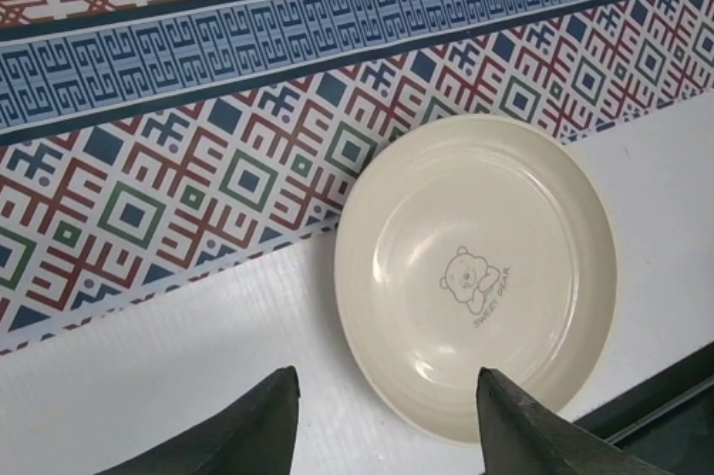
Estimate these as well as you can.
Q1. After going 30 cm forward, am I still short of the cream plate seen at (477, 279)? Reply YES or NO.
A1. NO

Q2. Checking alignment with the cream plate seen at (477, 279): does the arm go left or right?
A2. right

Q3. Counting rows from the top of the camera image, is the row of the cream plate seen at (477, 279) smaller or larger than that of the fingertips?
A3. smaller

